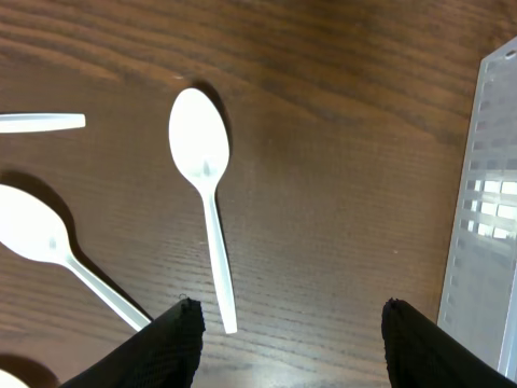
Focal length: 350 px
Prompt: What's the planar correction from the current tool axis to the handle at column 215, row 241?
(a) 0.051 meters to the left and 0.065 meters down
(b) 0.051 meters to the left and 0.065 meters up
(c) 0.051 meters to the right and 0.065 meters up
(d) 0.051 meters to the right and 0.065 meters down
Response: a

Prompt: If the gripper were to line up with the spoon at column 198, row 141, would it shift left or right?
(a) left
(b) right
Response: a

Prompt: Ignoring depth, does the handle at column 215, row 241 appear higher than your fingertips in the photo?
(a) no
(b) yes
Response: b

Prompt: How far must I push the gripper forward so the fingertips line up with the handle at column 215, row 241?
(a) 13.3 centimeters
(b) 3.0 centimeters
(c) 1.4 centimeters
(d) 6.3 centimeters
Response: a

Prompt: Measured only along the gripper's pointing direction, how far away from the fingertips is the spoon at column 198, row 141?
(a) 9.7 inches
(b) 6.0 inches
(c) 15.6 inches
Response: b

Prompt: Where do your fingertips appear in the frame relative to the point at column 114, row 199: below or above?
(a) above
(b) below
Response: b

